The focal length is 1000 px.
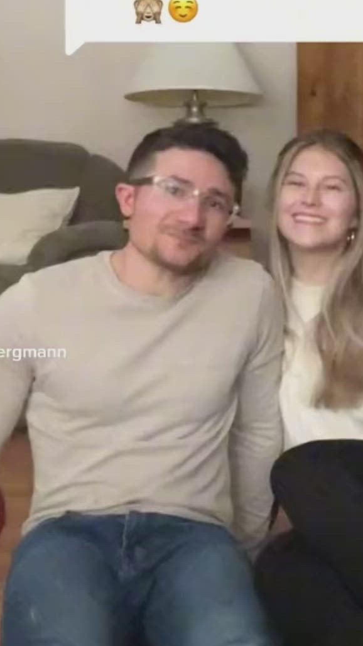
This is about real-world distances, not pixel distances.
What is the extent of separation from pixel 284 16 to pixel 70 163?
64.5 inches

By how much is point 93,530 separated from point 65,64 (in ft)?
7.00

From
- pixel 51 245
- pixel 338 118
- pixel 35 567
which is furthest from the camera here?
pixel 338 118

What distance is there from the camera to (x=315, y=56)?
8.76 feet

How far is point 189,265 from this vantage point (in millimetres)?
1087

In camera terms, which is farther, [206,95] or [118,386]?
[206,95]

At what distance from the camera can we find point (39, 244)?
86.6 inches

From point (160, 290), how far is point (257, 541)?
0.35 m

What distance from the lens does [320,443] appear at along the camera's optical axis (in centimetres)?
114

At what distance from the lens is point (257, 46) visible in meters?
2.94

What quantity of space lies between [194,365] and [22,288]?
0.20 meters

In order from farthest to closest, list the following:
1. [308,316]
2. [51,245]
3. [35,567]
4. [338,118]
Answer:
1. [338,118]
2. [51,245]
3. [308,316]
4. [35,567]

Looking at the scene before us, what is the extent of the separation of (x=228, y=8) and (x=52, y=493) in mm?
568

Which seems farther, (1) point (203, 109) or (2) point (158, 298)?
(1) point (203, 109)

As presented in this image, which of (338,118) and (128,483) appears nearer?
(128,483)

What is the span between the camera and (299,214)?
1184 mm

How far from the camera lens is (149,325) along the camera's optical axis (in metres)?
1.08

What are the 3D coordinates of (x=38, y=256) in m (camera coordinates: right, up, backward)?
(-0.31, 0.14, -2.17)

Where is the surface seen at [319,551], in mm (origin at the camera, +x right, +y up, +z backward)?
(148, -245, -1075)

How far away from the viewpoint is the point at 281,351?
3.88 feet

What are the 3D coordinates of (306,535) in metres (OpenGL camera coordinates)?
(0.13, -0.23, -1.08)

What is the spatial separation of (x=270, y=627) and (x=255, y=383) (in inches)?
10.6

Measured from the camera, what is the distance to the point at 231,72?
8.47 ft
